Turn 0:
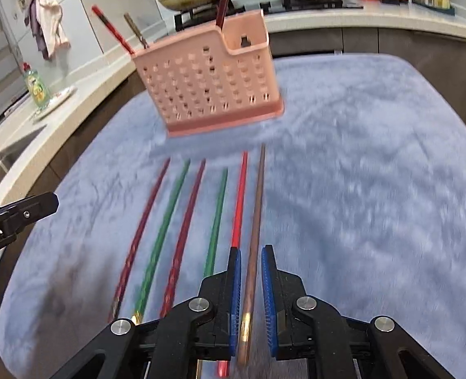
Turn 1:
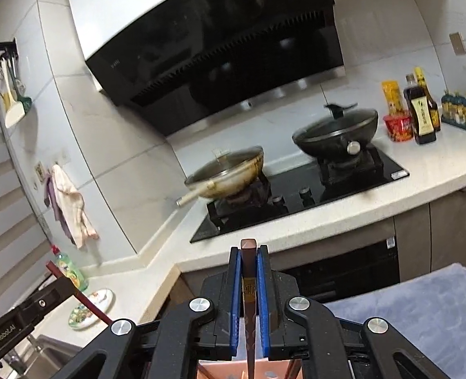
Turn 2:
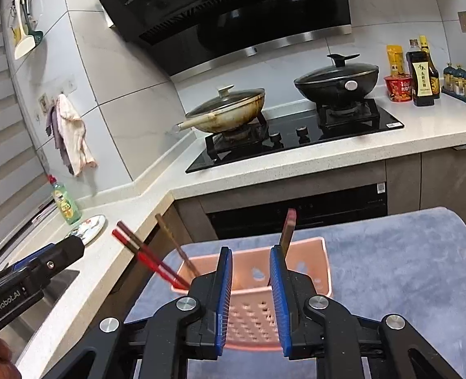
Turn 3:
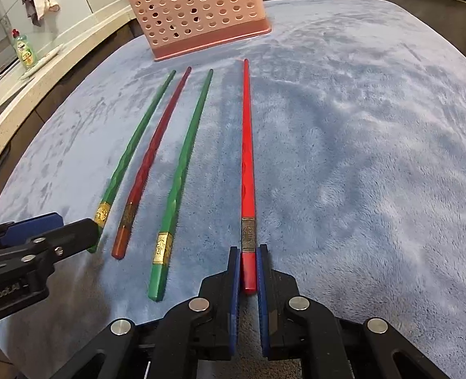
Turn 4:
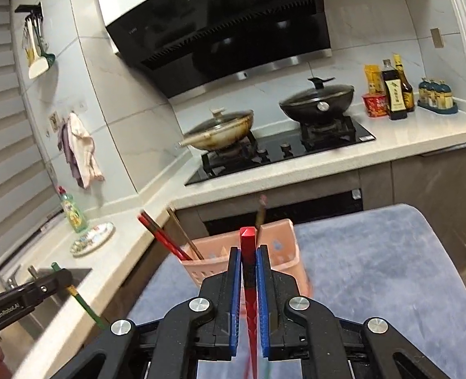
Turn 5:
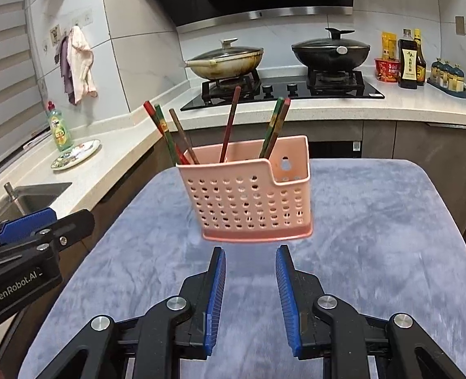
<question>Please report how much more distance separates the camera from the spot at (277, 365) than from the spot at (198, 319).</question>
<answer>About 15.3 centimeters</answer>
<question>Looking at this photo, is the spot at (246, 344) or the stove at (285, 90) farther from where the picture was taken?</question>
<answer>The stove at (285, 90)</answer>
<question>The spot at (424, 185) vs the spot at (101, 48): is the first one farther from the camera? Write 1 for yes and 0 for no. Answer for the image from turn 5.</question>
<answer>0</answer>
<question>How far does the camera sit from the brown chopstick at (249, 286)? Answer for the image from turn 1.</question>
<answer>About 11.5 centimeters</answer>
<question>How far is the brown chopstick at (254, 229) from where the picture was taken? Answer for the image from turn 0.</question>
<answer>About 22.5 centimeters</answer>
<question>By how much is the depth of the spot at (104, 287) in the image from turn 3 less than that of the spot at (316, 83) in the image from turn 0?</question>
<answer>24.2 centimeters</answer>
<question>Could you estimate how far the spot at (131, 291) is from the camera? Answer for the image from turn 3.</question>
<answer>About 13.0 centimeters</answer>
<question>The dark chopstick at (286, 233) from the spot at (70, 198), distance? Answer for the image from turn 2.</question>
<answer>About 99.1 centimeters</answer>
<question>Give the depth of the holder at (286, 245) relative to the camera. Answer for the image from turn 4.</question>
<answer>About 39.7 centimeters</answer>
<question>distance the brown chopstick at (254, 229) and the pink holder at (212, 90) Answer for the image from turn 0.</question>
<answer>About 19.7 centimeters</answer>
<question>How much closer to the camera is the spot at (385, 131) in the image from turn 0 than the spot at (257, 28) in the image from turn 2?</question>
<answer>64.6 centimeters</answer>
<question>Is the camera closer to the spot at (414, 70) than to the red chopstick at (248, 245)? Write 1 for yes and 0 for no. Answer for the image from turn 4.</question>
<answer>0</answer>
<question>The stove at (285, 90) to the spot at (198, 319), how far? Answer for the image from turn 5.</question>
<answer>About 96.9 centimeters</answer>
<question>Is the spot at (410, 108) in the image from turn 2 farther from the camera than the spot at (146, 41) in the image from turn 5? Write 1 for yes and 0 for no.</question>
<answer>0</answer>
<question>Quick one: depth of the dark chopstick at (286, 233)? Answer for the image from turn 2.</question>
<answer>About 20.9 centimeters</answer>
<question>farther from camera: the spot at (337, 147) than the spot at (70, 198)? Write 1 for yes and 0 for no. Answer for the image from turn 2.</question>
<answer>0</answer>
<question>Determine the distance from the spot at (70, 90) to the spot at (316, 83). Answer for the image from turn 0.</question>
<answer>About 76.3 centimeters</answer>
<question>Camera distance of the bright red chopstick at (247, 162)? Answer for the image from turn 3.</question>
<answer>About 15.9 centimeters</answer>
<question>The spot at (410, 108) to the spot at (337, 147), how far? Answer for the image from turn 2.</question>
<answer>About 42.8 centimeters</answer>
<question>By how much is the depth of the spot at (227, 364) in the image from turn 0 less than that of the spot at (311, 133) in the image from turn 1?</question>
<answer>64.3 centimeters</answer>
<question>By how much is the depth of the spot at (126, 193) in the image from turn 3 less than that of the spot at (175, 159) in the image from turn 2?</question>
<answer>93.8 centimeters</answer>
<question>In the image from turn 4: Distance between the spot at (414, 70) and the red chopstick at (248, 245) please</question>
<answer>About 145.9 centimeters</answer>
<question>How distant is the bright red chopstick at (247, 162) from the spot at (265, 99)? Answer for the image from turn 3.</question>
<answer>About 7.2 centimeters</answer>
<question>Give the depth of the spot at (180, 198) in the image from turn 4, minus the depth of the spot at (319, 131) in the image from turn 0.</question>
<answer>62.6 centimeters</answer>
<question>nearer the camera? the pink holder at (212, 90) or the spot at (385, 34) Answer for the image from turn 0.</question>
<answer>The pink holder at (212, 90)</answer>
